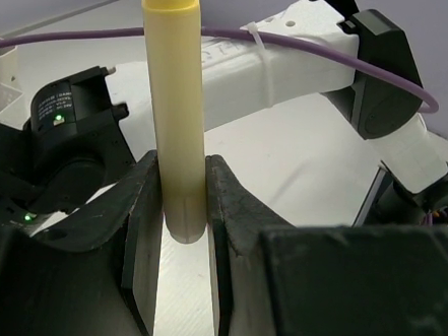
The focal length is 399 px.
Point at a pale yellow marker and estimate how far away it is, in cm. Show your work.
Pixel: (175, 71)
Opposite edges: (148, 64), (201, 62)
Size in pixels = √((201 - 148)² + (64 - 62)²) = 53 px
Physical size ≈ 1.4 cm
Depth = focal length · physical size / size in pixels = 399 · 1.4 / 53 = 10.5 cm
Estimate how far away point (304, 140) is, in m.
0.717
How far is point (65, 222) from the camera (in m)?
0.078
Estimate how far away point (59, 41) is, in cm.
78.7
